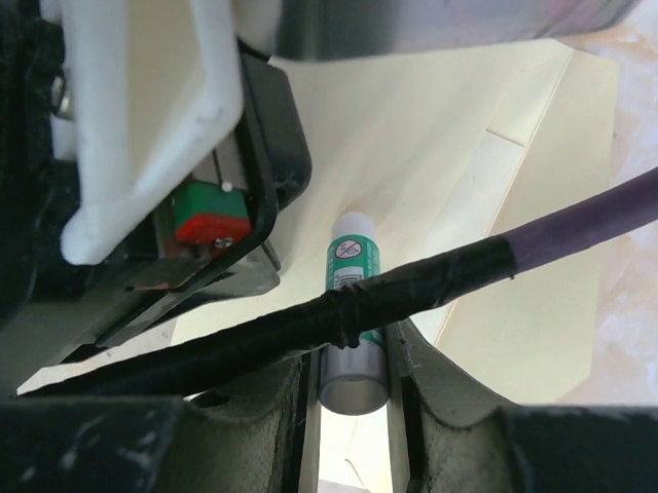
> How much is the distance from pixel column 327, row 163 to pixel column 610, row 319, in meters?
I'd say 0.149 m.
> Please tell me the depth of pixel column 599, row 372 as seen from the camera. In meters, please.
Approximately 0.204 m.
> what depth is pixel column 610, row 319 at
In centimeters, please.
Pixel column 610, row 319 sits about 19.6 cm away.
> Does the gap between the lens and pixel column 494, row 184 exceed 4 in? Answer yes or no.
yes
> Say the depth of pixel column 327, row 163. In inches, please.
The camera is 6.9 in from pixel column 327, row 163.
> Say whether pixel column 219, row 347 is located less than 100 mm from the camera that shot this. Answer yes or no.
yes
